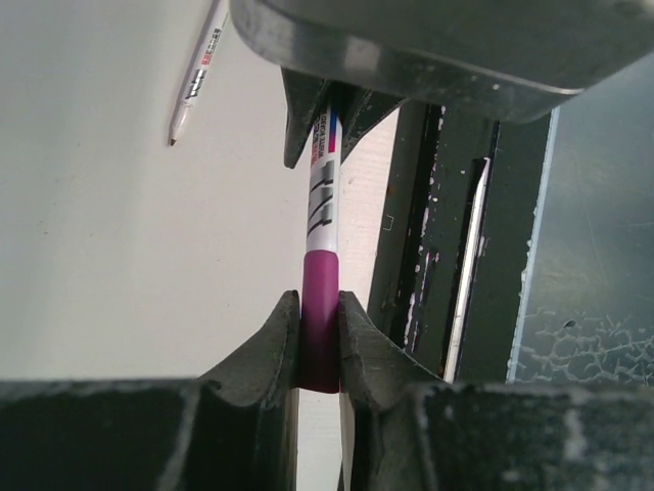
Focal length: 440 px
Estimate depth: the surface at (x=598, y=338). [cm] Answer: 46.7 cm
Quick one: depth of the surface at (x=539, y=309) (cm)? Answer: 44.2 cm
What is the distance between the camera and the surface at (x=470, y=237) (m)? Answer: 0.415 m
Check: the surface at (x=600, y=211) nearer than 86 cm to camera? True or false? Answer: true
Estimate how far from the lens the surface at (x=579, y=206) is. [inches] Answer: 17.7 in
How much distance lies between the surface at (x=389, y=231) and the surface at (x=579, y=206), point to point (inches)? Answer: 8.3 in
